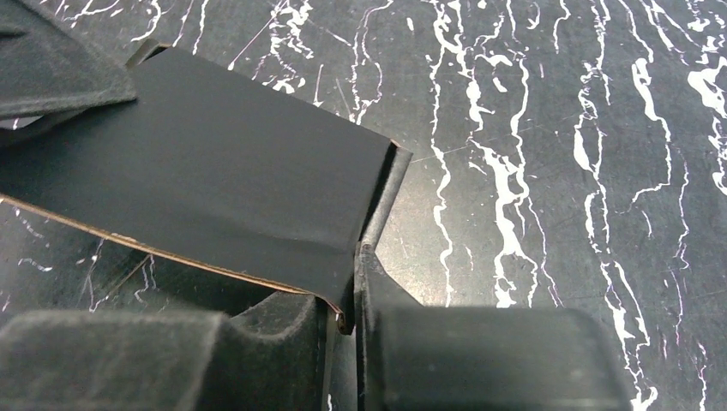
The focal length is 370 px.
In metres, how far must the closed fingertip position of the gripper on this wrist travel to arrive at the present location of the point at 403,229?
0.049

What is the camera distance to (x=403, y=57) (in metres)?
0.227

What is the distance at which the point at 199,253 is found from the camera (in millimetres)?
113

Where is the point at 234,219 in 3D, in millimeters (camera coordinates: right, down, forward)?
(-44, 4, 126)

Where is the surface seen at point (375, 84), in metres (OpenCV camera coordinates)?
(0.007, -0.073, 0.217)

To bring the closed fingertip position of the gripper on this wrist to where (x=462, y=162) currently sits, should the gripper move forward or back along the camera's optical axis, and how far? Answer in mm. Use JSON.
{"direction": "forward", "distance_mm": 60}

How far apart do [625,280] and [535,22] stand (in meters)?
0.181

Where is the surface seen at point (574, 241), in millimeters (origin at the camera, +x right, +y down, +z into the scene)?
(116, 18, 204)

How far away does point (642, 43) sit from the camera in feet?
0.888

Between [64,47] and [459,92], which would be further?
[459,92]

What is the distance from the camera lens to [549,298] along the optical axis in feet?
0.624

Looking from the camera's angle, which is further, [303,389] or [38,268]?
[38,268]

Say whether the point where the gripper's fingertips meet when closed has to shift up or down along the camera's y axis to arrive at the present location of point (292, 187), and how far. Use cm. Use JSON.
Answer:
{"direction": "up", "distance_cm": 2.6}

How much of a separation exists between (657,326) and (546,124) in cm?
12.7

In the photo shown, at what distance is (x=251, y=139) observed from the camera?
15.2 cm

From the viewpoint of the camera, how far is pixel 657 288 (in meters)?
0.203

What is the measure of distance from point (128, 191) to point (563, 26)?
11.41 inches

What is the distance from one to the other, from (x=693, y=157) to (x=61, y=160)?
337 millimetres

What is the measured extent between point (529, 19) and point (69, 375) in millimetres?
306

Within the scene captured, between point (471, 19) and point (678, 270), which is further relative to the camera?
point (471, 19)

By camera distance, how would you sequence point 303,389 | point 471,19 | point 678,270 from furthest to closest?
1. point 471,19
2. point 678,270
3. point 303,389

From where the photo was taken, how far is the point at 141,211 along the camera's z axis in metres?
0.117

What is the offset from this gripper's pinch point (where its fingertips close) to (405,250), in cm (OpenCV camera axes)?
(2.8, 0.3, 3.7)

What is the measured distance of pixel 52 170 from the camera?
0.117 meters

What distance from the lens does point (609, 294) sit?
197 mm

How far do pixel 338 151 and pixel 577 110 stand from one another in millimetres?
171

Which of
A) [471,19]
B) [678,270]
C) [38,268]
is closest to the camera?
[38,268]
